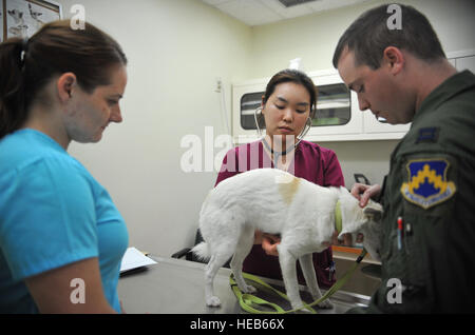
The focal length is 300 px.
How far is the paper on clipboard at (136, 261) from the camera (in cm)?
140.9
